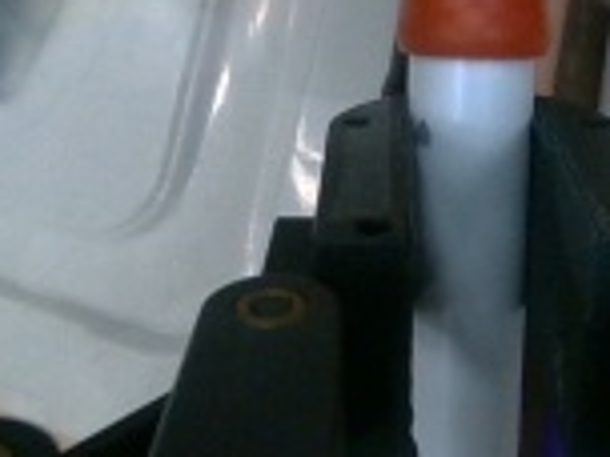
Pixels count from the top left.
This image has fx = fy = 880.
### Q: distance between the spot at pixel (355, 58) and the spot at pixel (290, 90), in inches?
Somewhere around 0.5 inches.

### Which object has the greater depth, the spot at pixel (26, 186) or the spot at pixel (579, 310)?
The spot at pixel (26, 186) is deeper.

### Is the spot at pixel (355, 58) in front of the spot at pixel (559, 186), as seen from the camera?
no

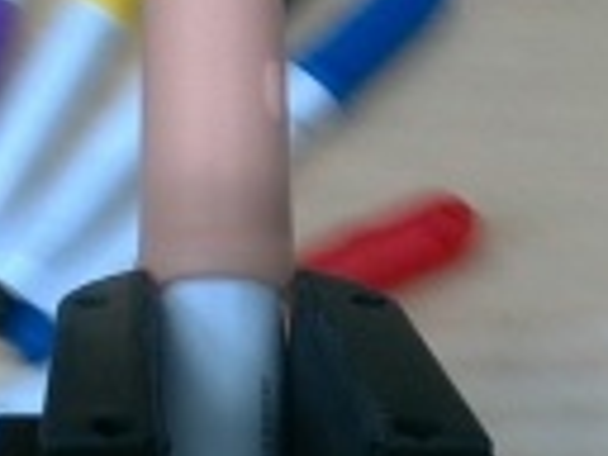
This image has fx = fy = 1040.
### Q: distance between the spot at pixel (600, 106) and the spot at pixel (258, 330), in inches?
Somewhere around 6.7 inches.

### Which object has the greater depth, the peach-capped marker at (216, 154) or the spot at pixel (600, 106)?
The spot at pixel (600, 106) is deeper.

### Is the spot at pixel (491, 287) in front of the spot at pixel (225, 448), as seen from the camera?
no

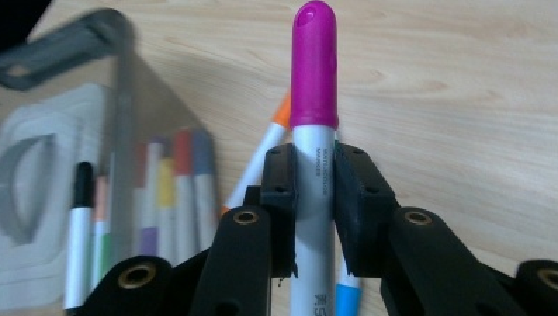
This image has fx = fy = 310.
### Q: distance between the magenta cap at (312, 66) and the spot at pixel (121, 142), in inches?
Somewhere around 4.1 inches.

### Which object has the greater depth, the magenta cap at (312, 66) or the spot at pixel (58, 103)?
The spot at pixel (58, 103) is deeper.

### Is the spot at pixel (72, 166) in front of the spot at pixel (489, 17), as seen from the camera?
no

